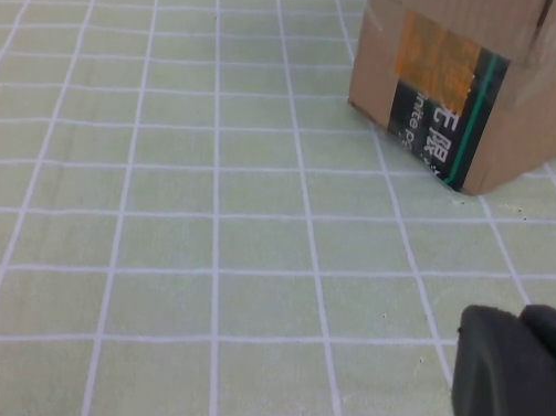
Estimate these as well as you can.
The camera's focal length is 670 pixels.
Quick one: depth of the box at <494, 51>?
The depth is 35.0 cm.
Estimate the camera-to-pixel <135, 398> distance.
It's about 28.6 cm away.
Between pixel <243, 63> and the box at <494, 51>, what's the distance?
21.4 cm
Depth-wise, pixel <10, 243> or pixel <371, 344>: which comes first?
Pretty sure it's pixel <371, 344>.
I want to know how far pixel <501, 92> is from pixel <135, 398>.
I'd say 24.0 cm.
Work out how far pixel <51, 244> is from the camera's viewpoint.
Depth: 35.8 cm.
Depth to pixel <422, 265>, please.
Maybe 35.2 cm.
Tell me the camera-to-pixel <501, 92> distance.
It's 35.8 cm away.
